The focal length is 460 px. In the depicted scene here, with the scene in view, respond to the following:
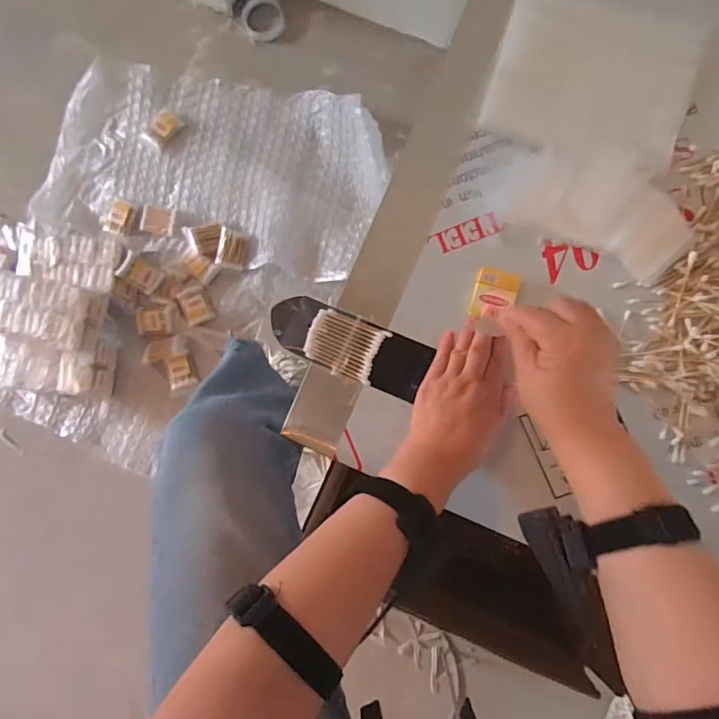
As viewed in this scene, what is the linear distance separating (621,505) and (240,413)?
347 mm

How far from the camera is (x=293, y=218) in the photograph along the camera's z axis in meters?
0.949

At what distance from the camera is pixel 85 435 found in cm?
92.7

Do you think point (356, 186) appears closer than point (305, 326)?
No

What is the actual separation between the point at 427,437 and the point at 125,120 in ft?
3.204

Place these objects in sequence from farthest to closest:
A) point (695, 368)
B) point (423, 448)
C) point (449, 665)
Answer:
point (449, 665) → point (695, 368) → point (423, 448)

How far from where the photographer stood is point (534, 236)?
48.4 cm

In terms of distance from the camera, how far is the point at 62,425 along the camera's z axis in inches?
37.05

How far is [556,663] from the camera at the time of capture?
0.497m

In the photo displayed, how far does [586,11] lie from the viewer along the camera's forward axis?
49.6 cm

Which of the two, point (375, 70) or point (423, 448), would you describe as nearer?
point (423, 448)

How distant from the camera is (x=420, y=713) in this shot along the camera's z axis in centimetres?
83.9

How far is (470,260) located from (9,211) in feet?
3.395

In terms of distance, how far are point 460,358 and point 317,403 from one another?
0.498 feet

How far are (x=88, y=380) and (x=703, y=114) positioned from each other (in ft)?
3.280

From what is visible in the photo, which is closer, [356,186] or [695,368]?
[695,368]

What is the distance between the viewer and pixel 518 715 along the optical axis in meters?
0.847

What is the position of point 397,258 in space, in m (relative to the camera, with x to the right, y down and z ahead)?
(0.039, -0.102, 0.494)

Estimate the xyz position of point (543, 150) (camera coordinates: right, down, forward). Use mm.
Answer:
(181, -204, 485)

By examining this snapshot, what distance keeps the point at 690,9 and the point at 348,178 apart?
58.2cm

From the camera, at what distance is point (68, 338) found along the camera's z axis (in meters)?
0.830

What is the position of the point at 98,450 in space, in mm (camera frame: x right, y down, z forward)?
(-539, 190, 931)

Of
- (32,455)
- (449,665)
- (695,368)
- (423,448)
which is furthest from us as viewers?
(32,455)
